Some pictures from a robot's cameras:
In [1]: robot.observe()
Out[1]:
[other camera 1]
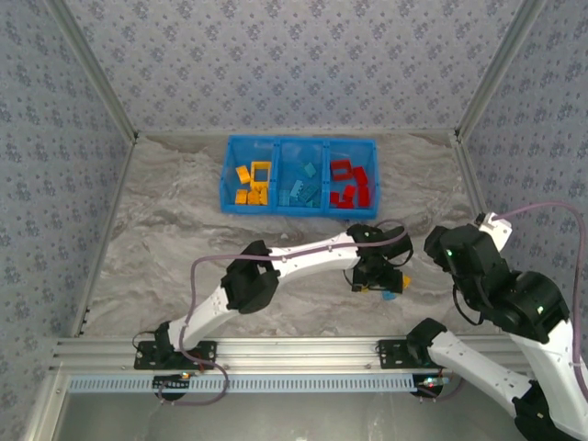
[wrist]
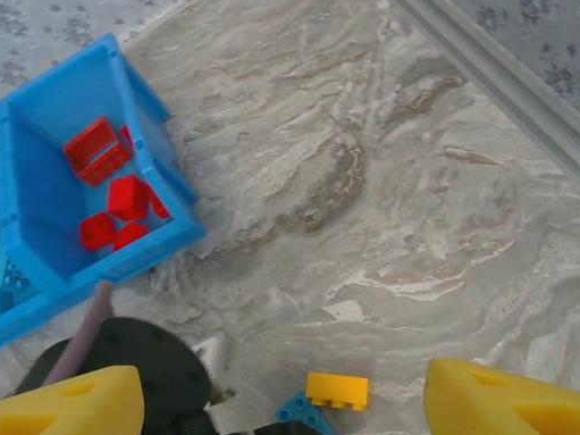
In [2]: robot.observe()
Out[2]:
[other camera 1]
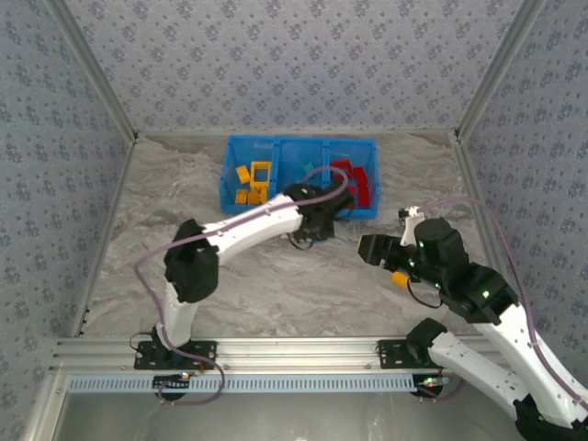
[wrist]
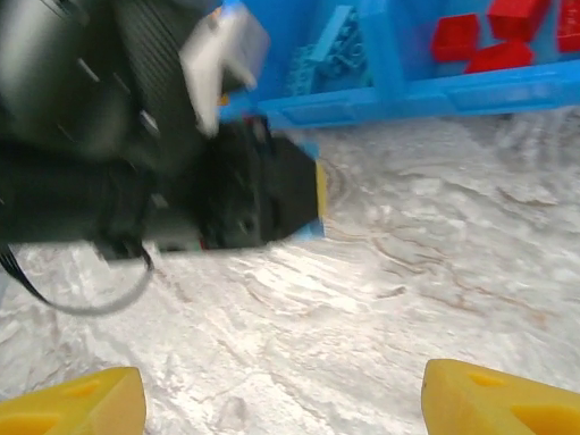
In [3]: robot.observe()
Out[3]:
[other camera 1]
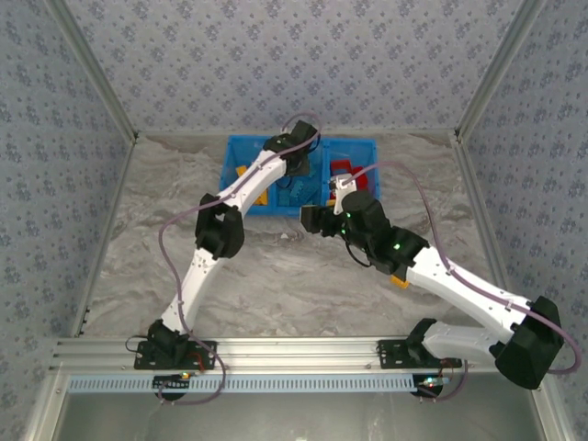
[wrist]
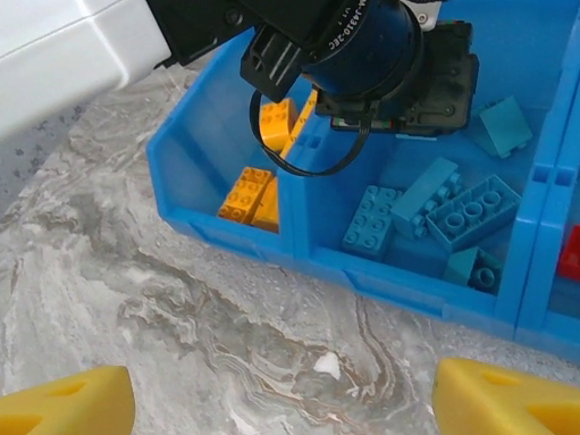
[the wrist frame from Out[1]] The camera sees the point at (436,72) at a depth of 18.5 inches.
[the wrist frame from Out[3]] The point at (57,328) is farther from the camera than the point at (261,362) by 3.7 inches.
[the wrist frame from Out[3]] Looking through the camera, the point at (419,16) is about 9.9 inches away.
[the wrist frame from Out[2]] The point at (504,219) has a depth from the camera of 12.9 inches.
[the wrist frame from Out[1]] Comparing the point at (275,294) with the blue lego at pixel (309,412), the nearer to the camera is the blue lego at pixel (309,412).
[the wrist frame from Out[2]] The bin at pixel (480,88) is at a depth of 12.3 inches.
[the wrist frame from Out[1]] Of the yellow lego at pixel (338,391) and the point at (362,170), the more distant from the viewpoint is the point at (362,170).
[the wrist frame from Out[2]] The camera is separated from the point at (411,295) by 13.7 inches.
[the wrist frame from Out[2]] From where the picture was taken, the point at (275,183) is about 8.1 inches away.
